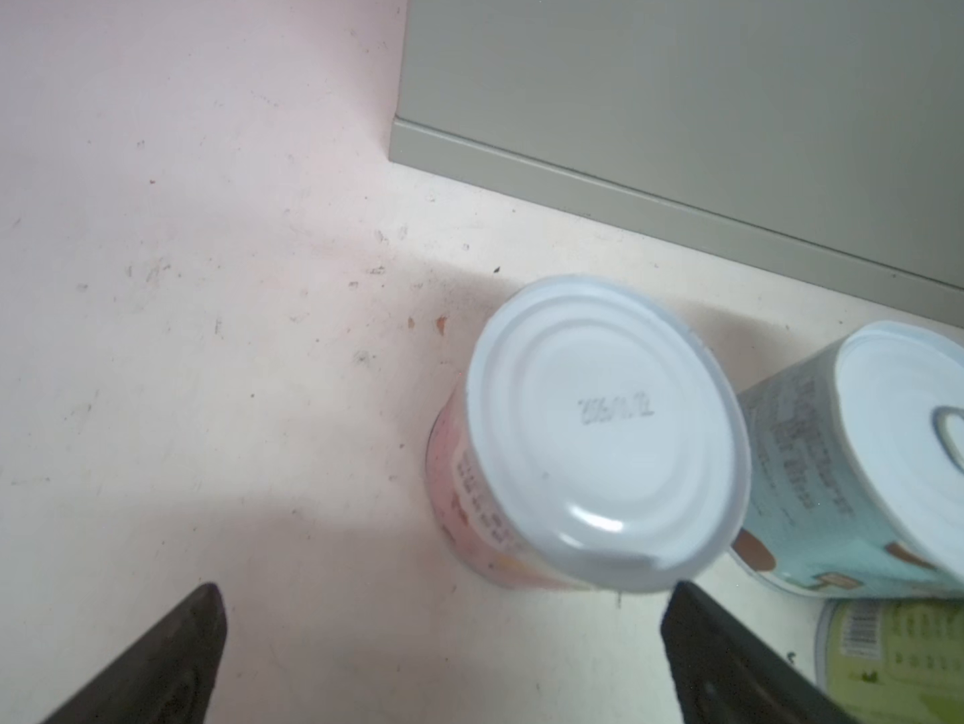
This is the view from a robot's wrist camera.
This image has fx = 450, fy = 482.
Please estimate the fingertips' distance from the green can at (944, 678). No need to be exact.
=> 6 in.
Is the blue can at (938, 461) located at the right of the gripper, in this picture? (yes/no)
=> Yes.
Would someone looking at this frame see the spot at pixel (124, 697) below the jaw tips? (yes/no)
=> Yes.
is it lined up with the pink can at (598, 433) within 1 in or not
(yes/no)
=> No.
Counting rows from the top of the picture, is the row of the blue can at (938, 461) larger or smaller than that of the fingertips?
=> Smaller.
